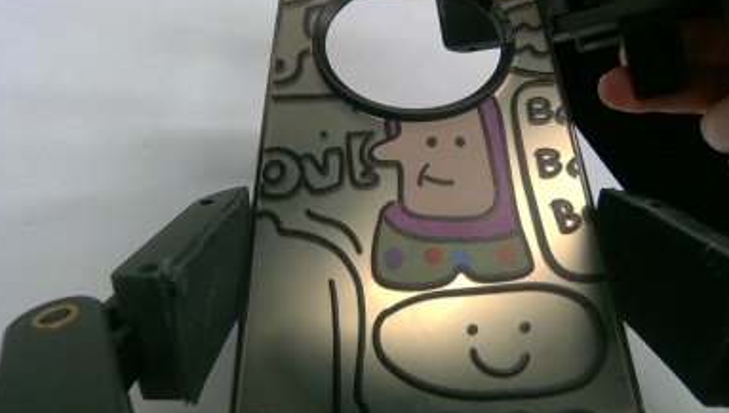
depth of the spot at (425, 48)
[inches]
Roughly 12.8 inches.

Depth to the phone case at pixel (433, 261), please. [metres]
Roughly 0.084 metres.

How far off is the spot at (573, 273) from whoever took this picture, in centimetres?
Roughly 8.2 centimetres.

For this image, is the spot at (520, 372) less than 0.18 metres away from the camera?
Yes.

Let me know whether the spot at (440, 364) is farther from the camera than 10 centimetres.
No.

